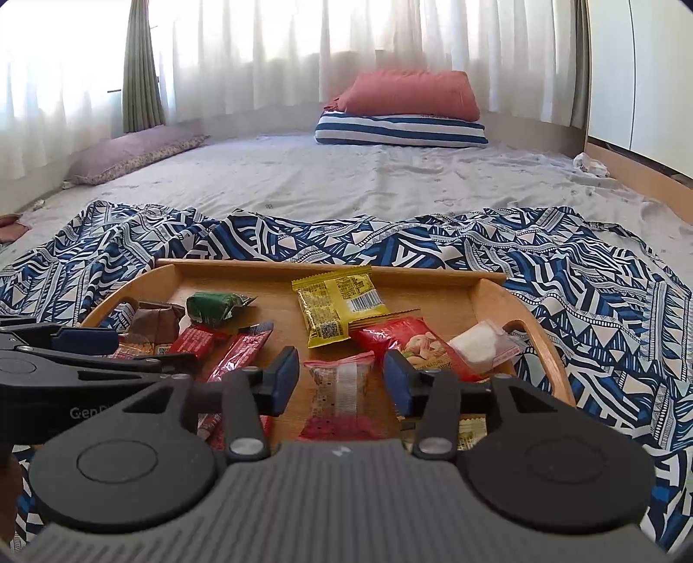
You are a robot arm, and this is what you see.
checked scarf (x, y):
Not in this picture.
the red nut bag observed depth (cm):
19.6
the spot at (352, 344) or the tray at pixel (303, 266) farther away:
tray at pixel (303, 266)
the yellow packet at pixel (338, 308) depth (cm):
26.3
